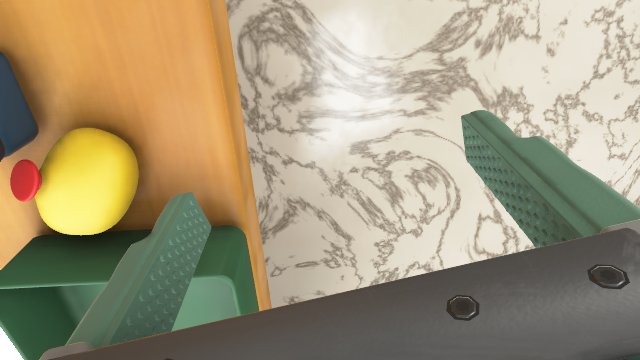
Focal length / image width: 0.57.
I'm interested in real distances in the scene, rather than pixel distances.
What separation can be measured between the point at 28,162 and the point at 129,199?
0.159 ft

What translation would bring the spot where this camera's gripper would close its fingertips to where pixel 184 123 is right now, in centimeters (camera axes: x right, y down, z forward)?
(-7.8, -3.0, 5.4)

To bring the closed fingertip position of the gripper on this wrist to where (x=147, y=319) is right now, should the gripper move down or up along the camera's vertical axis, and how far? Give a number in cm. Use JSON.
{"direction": "down", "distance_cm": 4.2}

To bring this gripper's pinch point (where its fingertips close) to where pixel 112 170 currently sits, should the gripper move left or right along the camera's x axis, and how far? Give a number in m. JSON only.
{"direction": "left", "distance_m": 0.109}

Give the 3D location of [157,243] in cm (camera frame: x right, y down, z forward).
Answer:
(-5.5, 2.2, 12.6)

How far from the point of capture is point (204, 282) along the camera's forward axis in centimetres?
26.3

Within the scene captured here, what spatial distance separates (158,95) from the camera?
199 mm

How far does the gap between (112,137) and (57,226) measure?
0.053 meters

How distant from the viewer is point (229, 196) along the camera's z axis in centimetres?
23.2

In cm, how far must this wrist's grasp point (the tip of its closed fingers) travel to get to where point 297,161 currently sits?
92.4

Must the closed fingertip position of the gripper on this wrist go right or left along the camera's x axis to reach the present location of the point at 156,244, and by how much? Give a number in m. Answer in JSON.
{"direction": "left", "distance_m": 0.058}

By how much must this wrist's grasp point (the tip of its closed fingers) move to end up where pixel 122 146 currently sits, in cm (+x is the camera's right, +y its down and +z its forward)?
(-10.8, -1.6, 4.6)

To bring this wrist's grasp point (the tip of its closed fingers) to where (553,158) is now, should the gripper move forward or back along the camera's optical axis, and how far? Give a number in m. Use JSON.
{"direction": "back", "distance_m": 0.052}

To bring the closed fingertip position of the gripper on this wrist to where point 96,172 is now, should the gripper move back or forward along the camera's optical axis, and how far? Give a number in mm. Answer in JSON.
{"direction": "forward", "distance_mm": 34}

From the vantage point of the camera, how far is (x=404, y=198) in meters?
1.148

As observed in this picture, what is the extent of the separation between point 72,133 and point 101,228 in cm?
5.2

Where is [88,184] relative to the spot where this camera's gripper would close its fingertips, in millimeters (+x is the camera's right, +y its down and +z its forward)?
(-119, 4, 34)

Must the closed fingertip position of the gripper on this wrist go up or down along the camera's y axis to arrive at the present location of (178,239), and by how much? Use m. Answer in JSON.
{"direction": "down", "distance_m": 0.023}

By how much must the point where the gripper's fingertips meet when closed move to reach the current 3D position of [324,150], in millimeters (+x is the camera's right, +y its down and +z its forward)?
(10, -82, 905)

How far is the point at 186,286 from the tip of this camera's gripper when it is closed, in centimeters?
6.7
